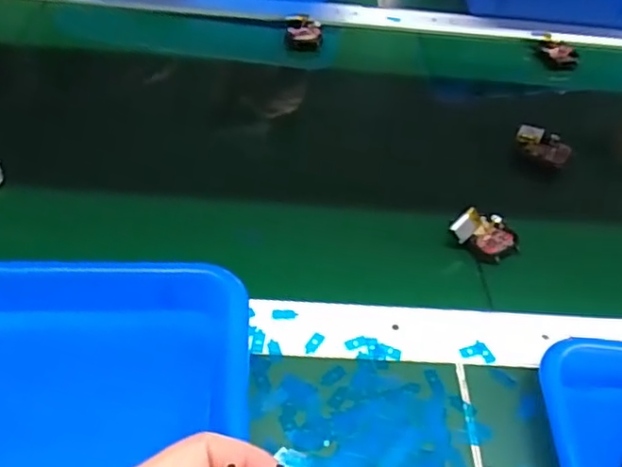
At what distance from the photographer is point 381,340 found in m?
0.387

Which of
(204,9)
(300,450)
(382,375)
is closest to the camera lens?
(300,450)

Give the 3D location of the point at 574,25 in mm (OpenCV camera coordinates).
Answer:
(306, -243, 720)

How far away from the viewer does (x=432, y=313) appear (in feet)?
1.338

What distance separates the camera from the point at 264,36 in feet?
2.204

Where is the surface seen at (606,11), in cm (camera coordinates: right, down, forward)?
(33.8, -25.4, 70.8)

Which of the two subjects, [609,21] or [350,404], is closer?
[350,404]

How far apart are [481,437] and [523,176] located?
1.005m

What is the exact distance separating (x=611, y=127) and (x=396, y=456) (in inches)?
41.77

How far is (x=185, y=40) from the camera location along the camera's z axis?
689 mm

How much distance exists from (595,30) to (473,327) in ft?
1.624

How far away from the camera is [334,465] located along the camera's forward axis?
32.8 cm

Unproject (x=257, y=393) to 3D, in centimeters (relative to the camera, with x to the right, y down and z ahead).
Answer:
(-3.1, 9.1, 35.1)

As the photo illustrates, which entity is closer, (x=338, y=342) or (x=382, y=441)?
(x=382, y=441)

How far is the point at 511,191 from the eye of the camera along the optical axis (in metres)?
1.270

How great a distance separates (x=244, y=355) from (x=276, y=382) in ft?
0.106

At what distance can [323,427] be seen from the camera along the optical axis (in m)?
0.342

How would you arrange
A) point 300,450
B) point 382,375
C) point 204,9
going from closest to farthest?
point 300,450 < point 382,375 < point 204,9

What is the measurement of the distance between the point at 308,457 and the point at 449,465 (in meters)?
0.077

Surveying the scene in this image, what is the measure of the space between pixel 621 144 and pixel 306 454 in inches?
43.58

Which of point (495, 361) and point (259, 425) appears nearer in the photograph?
point (259, 425)

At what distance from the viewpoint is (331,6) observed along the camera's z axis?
0.693 meters

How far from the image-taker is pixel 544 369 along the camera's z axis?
35.4 centimetres
